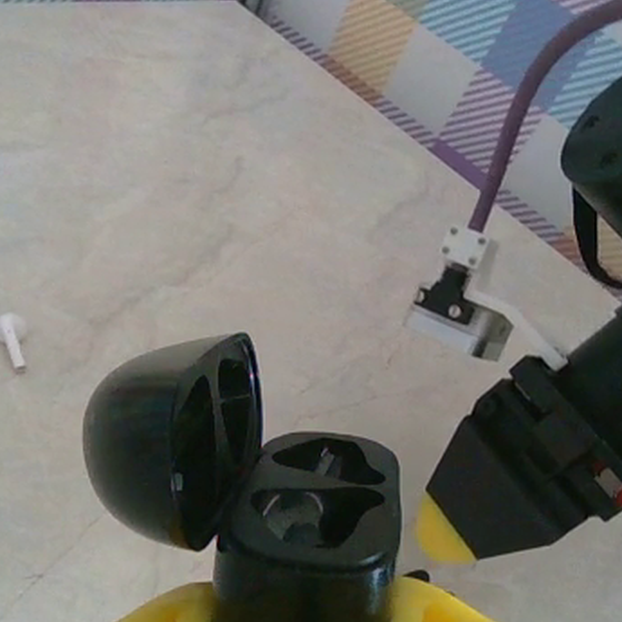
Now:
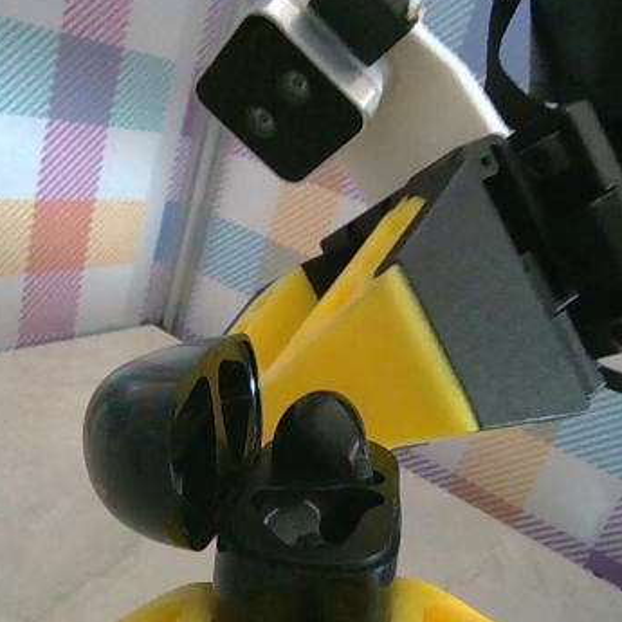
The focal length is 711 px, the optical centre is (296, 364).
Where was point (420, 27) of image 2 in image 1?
moved
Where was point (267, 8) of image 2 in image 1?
moved
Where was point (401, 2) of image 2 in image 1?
moved
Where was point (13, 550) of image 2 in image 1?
[75, 240]
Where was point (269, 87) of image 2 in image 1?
moved
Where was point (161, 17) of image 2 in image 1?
out of view
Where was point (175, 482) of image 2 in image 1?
on the gripper
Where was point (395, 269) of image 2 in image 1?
moved
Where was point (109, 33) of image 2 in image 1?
out of view
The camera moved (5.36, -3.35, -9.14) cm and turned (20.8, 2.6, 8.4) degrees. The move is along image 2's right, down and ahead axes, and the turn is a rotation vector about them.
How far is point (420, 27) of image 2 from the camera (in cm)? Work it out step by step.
In image 1: it moved, so can't triangulate
Estimated depth: about 18.2 cm
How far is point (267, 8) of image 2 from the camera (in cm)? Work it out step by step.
In image 1: it moved, so can't triangulate
Estimated depth: about 17.1 cm
